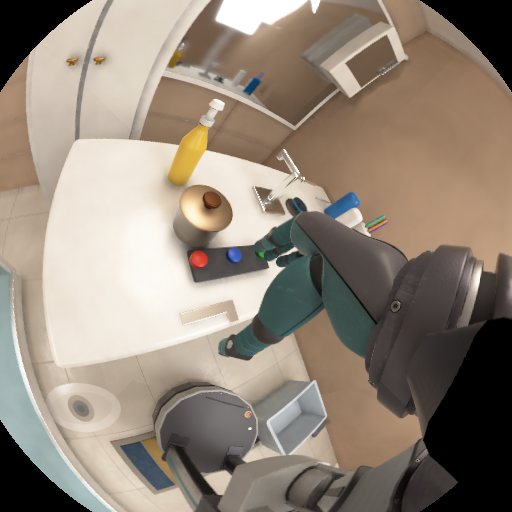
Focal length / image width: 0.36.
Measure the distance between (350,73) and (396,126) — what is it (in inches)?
17.93

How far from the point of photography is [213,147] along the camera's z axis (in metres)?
1.293

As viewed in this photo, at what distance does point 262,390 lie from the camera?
117.0 centimetres

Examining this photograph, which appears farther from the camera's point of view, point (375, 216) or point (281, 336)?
point (375, 216)

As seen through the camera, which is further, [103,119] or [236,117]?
[236,117]

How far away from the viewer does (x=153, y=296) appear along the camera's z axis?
0.335m

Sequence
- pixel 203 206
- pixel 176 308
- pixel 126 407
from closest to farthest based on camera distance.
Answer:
pixel 176 308, pixel 203 206, pixel 126 407

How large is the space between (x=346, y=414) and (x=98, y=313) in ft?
6.689

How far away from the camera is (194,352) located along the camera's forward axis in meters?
1.035

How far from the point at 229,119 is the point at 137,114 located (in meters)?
0.819

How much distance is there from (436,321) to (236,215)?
0.581 meters

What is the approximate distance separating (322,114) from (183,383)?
2.205 metres

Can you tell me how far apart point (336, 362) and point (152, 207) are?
5.348 feet

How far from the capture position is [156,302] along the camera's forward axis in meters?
0.334

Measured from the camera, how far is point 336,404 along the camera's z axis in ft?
4.035

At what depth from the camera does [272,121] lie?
120.0cm

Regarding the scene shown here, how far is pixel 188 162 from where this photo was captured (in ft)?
1.349

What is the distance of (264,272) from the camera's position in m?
0.551

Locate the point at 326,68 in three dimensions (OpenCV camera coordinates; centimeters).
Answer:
(42.6, -113.4, 62.7)

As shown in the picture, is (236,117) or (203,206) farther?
(236,117)

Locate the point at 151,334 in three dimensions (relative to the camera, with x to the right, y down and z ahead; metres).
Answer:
(-0.208, 0.156, 0.300)

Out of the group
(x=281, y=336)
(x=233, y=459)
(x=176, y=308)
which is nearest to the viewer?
(x=281, y=336)

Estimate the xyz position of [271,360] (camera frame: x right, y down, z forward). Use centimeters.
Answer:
(12.8, 86.2, 134.0)
